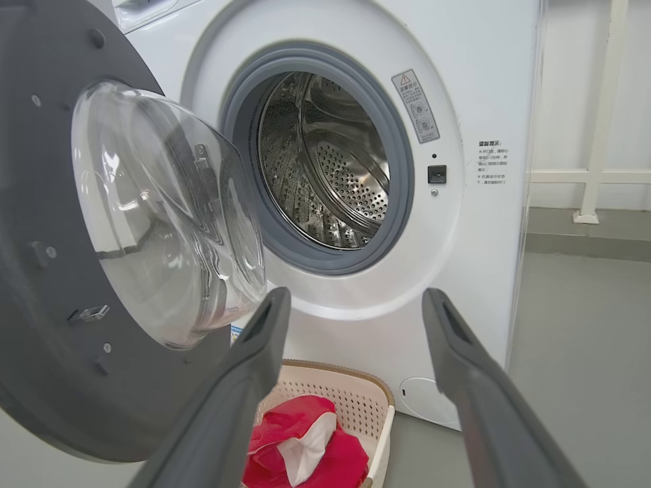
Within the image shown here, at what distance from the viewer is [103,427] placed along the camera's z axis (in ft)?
0.712

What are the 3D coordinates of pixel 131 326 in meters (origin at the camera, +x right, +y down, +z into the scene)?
(-0.139, 0.059, 0.244)

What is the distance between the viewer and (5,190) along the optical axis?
0.175 m

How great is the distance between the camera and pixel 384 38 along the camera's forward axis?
13.74 inches

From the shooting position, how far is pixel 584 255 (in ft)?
3.054

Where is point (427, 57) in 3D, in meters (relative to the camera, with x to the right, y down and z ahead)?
(0.103, -0.190, 0.328)

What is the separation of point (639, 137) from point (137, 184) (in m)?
1.228

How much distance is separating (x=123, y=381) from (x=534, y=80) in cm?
41.7

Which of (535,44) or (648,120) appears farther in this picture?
(648,120)

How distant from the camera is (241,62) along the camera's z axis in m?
0.453

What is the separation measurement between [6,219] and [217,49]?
15.20 inches

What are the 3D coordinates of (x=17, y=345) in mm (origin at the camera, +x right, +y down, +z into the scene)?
(-162, 53, 176)

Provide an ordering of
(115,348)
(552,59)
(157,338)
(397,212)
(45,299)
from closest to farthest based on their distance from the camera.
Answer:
(45,299), (115,348), (157,338), (397,212), (552,59)

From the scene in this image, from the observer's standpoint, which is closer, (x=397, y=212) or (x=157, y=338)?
(x=157, y=338)

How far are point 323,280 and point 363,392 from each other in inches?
7.70

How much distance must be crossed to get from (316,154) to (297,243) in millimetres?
278

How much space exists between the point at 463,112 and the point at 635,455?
0.578 m

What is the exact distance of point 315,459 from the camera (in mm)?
421

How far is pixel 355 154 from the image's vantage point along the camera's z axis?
0.745 m

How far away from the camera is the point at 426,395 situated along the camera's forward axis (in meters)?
0.527

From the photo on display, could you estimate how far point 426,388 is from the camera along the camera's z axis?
519 mm

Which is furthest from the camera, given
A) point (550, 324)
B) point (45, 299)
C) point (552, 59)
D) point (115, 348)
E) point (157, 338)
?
point (552, 59)

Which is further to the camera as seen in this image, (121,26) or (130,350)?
(121,26)
